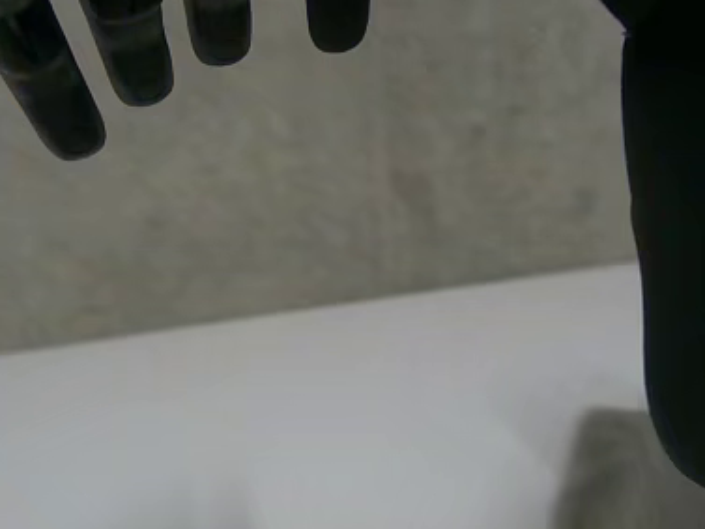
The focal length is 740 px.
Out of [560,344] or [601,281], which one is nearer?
[560,344]

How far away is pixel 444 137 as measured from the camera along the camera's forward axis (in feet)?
2.31

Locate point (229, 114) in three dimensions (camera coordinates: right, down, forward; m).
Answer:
(-0.107, -0.129, 0.656)

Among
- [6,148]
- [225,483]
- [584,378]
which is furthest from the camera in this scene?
[6,148]

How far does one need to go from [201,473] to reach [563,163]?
492mm

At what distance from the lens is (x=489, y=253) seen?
2.439ft

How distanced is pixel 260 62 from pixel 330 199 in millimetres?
134

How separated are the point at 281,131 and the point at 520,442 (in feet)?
1.22

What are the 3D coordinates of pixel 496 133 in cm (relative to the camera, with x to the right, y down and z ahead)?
(13.8, -12.4, 71.5)

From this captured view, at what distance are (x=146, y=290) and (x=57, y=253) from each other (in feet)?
0.27

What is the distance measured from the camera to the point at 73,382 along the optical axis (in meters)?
0.57

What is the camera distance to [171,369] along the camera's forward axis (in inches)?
23.06

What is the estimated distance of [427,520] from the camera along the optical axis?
1.151 ft

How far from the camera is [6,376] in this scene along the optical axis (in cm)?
59.9

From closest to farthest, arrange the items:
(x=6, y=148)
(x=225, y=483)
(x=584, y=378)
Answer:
(x=225, y=483) < (x=584, y=378) < (x=6, y=148)

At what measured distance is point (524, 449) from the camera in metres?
0.41

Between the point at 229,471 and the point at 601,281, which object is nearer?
the point at 229,471

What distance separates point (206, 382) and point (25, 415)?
128 millimetres

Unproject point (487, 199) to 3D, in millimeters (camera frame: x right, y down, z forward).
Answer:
(133, -63, 729)

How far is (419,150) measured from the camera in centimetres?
70.2

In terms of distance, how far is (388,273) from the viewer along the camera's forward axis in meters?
0.73

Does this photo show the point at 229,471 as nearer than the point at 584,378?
Yes

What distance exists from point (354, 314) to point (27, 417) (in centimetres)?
29.4
